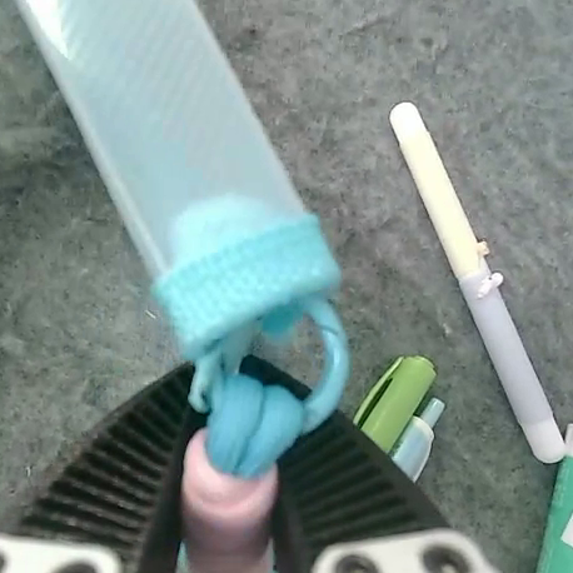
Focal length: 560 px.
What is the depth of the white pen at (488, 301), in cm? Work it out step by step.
True span ≈ 14.3 cm
Opposite edges: (404, 103), (557, 461)
Apparent span = √((557 - 404)² + (461 - 103)²) = 389 px
Depth = focal length × true span / apparent span = 560 × 14.3 / 389 = 20.6 cm
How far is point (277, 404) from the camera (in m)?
0.099
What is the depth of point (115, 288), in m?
0.197
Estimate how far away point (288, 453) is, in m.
0.101
